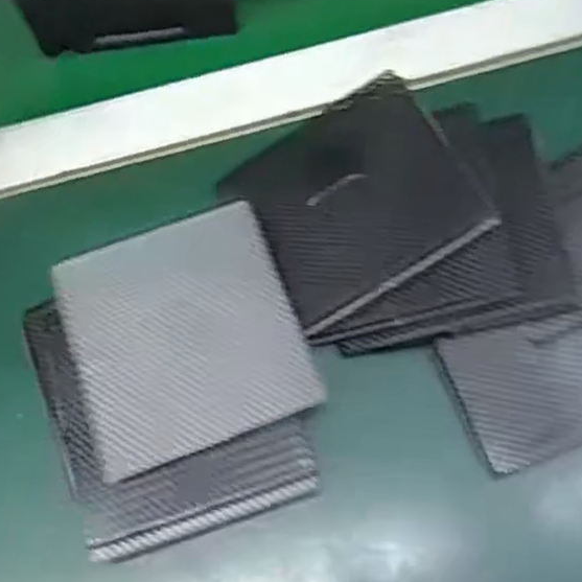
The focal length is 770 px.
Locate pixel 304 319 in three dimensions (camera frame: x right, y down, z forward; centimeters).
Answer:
(0.6, 1.3, 35.5)

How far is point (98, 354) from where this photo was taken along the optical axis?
1.152ft

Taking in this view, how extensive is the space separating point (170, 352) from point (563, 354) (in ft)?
0.575

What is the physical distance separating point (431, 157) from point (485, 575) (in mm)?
220

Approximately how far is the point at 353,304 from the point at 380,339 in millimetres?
21

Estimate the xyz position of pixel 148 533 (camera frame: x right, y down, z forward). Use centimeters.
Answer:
(-5.9, 10.1, 32.8)

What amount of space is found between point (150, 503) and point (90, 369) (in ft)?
0.214

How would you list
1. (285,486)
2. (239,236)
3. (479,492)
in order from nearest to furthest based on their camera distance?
(285,486), (239,236), (479,492)

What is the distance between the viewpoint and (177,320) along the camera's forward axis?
0.357m

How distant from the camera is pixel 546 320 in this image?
339mm

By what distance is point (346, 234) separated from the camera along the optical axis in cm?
36.3

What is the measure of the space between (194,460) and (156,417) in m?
0.025

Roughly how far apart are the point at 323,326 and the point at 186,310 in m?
0.064

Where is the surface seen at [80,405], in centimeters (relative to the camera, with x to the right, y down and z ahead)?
(-9.2, 5.0, 34.2)

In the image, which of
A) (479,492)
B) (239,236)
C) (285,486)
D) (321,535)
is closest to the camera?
(285,486)

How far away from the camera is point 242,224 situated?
0.370m

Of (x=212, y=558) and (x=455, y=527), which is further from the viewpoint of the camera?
(x=212, y=558)

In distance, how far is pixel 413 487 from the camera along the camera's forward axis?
1.446 feet

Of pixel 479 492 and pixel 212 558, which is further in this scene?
pixel 212 558

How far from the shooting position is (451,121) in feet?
1.195

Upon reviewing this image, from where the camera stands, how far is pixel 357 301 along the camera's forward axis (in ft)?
1.157

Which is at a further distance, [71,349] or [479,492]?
[479,492]

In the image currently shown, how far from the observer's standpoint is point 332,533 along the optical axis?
0.459 metres
